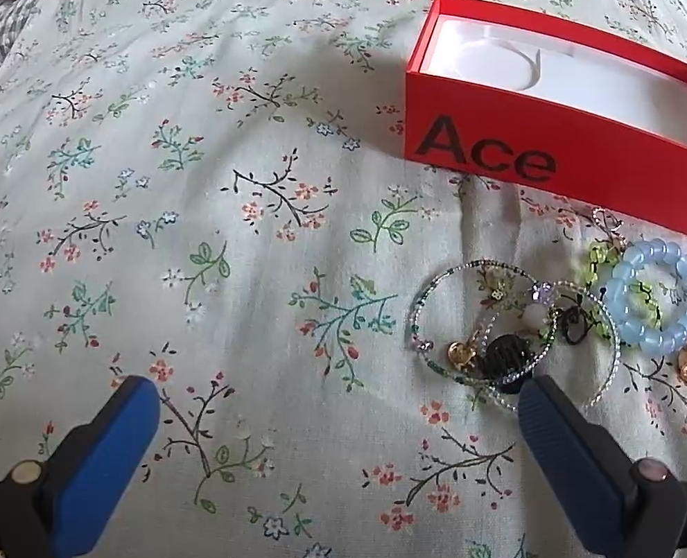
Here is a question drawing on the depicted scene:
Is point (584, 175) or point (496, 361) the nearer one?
point (496, 361)

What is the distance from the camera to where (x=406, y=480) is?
0.146 meters

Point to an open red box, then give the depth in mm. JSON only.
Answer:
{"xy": [569, 149], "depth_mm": 173}

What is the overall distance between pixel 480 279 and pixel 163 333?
14.7 cm

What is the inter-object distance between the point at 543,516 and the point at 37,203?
32.4 cm

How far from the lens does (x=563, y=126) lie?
0.164m

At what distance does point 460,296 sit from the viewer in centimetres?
18.7

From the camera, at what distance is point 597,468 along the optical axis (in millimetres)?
67

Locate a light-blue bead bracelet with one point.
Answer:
[659,305]

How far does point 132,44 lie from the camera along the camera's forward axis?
1.030 ft

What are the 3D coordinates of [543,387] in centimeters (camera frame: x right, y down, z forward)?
(5.1, 2.8, 9.9)

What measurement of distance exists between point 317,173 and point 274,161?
24mm

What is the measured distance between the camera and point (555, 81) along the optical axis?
0.194 metres

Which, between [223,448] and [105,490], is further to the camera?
[223,448]

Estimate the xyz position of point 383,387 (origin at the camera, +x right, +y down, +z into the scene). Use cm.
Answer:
(1.6, 4.4, 16.7)

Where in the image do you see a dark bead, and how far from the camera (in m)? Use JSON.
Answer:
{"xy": [505, 354], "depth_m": 0.160}

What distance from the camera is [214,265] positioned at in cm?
19.6

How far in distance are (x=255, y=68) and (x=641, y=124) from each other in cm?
24.9

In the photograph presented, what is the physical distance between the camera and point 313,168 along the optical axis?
222 mm

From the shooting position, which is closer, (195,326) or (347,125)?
(195,326)
